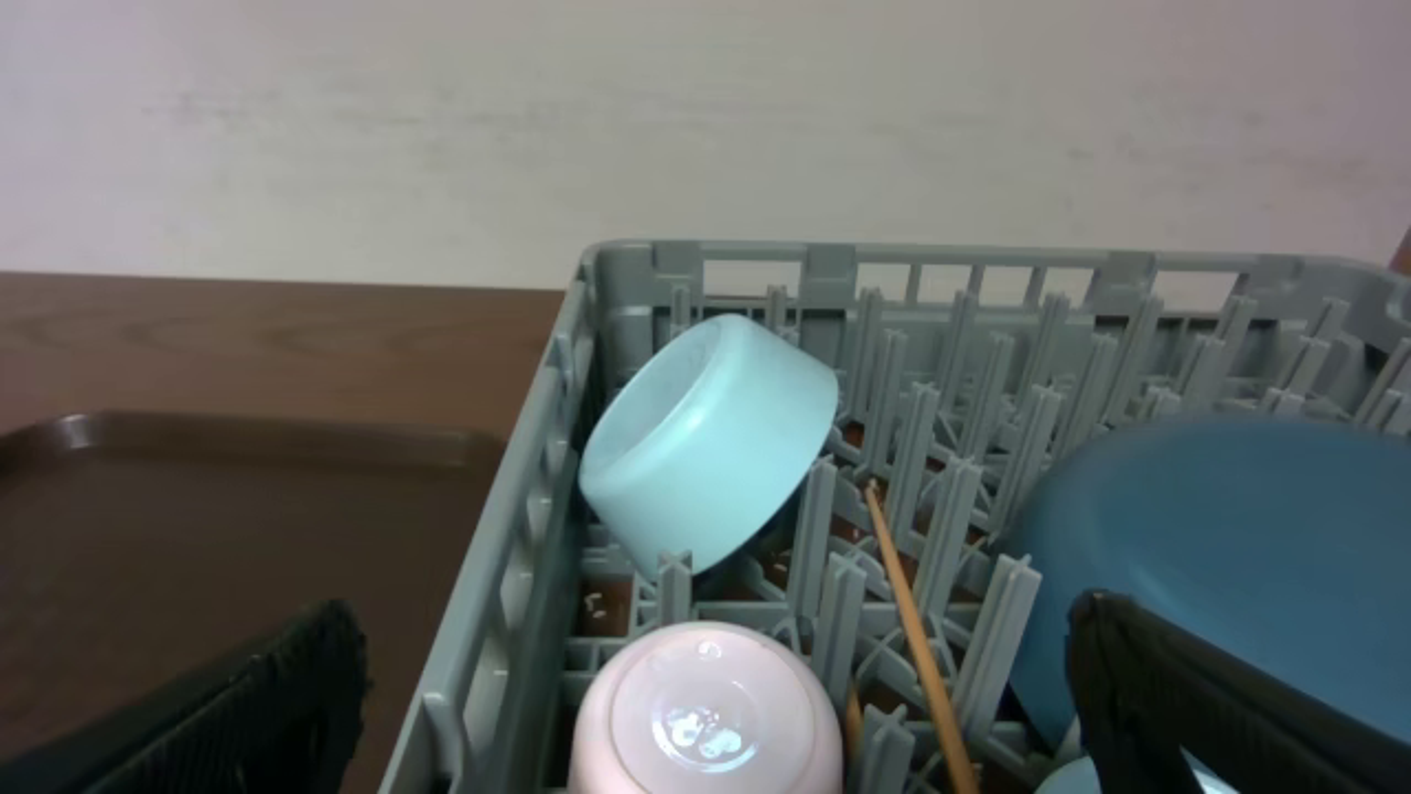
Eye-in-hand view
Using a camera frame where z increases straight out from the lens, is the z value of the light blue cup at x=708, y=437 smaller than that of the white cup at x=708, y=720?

No.

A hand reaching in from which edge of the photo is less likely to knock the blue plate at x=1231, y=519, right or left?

Left.

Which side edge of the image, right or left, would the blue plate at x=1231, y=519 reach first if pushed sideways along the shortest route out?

Right.

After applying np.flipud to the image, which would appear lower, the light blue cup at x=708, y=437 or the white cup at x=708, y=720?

The light blue cup.

